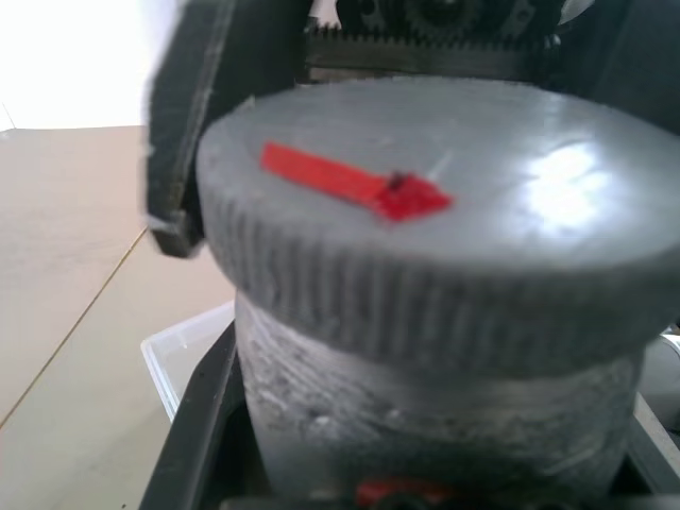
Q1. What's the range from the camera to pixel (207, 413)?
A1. 65 mm

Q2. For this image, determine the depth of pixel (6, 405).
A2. 271 mm

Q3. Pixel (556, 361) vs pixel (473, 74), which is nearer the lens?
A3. pixel (556, 361)

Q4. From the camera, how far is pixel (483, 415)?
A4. 53 mm

